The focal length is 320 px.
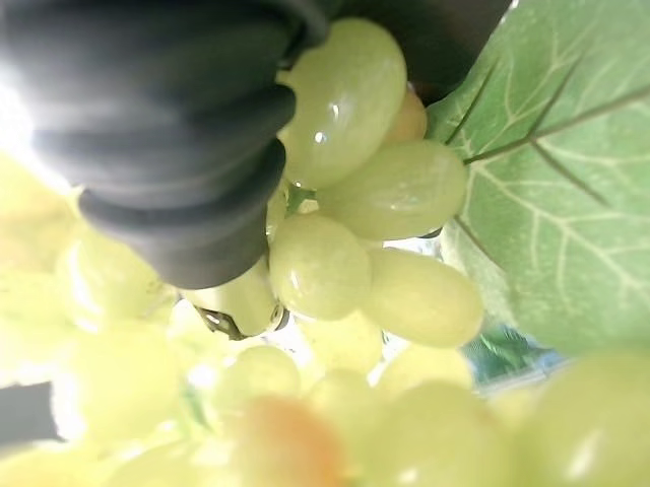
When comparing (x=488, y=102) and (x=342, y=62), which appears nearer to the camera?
(x=342, y=62)

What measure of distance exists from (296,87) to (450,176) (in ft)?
0.134

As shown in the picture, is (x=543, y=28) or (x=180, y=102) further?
(x=543, y=28)

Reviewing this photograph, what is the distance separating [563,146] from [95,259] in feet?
0.330

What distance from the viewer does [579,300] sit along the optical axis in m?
0.072

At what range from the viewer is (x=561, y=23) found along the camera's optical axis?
0.069 m

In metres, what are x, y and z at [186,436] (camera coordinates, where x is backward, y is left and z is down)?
(-0.071, 0.027, 0.039)

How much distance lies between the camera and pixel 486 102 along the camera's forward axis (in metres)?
0.084

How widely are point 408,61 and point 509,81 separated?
27mm

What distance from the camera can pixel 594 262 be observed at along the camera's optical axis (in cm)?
6.8

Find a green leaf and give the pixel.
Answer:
(549, 193)

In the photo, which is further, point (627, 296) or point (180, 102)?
point (627, 296)

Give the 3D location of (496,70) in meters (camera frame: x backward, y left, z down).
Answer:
(-0.081, -0.047, -0.048)

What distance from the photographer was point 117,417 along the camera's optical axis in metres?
0.065

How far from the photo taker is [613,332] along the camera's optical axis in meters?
0.068

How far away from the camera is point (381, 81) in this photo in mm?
61

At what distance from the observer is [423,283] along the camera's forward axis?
0.077 m
